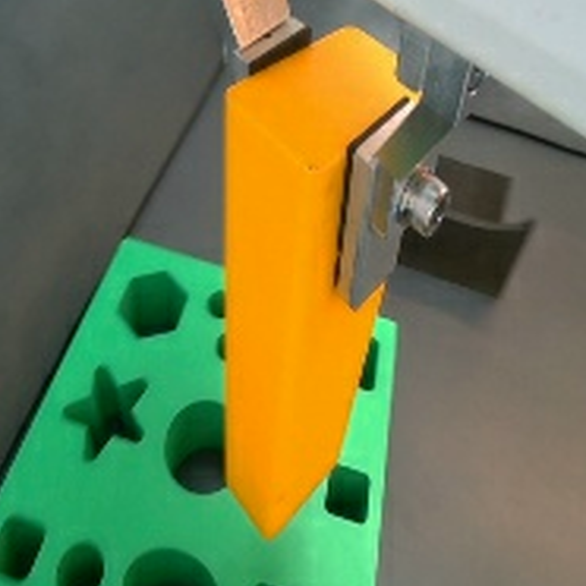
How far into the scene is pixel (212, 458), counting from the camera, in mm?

It's 371 mm away.

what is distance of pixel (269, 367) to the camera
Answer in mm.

Somewhere near 154 mm.

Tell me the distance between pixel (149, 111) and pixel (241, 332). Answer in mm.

I get 436 mm.

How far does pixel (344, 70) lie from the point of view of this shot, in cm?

I'd say 13.1 cm.

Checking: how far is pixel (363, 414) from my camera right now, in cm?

That's 34.7 cm.

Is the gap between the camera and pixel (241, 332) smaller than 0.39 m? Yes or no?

Yes.

